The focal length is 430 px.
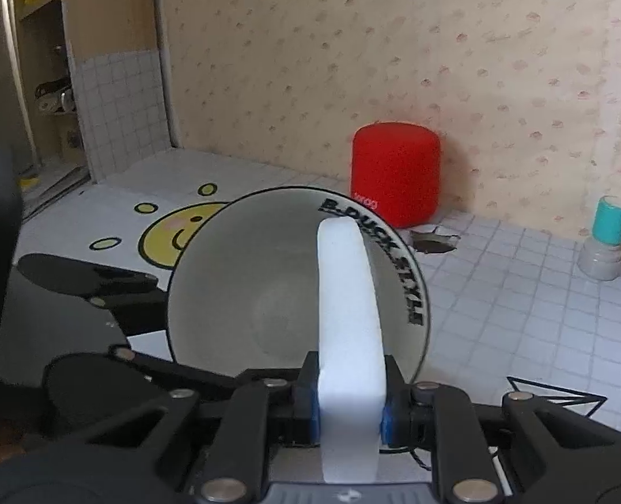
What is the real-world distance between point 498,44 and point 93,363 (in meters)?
0.350

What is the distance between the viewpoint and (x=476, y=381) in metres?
0.221

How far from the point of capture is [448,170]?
0.388 meters

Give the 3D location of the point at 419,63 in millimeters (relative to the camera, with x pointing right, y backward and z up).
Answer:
(95, -349, 171)

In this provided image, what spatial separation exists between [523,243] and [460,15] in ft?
0.675

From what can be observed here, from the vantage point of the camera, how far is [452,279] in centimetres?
30.5

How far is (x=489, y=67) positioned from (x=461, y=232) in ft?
0.486

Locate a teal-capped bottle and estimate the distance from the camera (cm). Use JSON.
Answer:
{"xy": [606, 238], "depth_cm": 27.4}

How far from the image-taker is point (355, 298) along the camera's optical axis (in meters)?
0.126

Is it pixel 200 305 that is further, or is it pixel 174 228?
pixel 174 228

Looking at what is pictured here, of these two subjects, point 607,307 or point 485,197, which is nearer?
point 607,307

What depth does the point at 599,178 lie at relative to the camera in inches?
11.73

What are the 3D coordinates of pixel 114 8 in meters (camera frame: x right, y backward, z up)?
(-0.259, -0.444, 0.312)

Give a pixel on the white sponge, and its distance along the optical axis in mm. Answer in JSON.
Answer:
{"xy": [347, 301], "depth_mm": 125}

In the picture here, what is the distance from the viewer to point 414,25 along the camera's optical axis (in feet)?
1.088

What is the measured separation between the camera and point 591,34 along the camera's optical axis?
24.5 cm

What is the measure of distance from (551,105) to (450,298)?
7.23 inches

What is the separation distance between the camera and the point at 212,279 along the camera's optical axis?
0.641ft

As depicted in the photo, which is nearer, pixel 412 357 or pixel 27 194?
pixel 412 357
